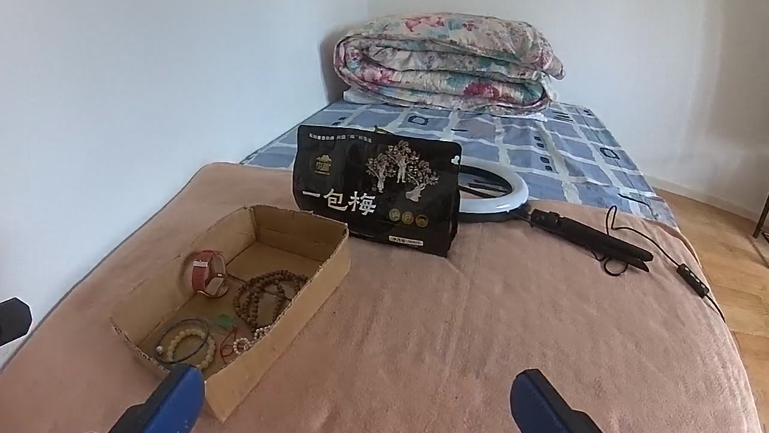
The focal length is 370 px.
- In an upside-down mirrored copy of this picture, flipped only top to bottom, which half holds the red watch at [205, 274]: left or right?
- left
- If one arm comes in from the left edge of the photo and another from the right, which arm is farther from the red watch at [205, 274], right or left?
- right
